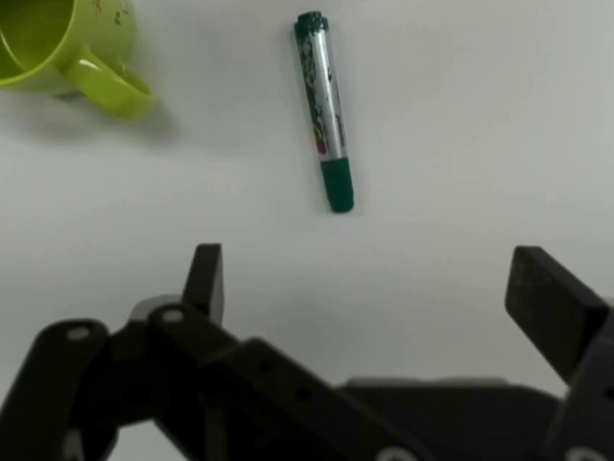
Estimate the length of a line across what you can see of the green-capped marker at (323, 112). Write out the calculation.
True size ~ 11.8 cm
Endpoints: (308, 12), (339, 213)
Size in the image = sqrt((339 - 308)**2 + (213 - 12)**2) = 203 px
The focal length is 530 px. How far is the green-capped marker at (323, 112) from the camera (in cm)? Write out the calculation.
Distance from the camera = focal length * true size / size in the image = 530 * 11.8 / 203 = 30.8 cm
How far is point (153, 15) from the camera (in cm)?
31.6
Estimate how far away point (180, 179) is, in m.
0.330
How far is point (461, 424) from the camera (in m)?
0.087
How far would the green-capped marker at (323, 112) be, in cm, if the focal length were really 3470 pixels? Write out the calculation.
Distance from the camera = focal length * true size / size in the image = 3470 * 11.8 / 203 = 201.7 cm
